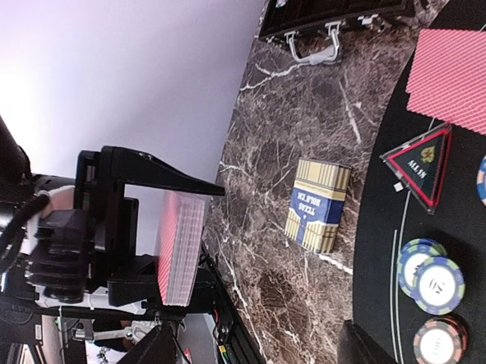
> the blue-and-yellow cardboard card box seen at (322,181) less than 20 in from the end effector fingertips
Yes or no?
yes
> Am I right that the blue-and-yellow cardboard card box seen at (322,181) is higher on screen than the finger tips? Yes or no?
yes
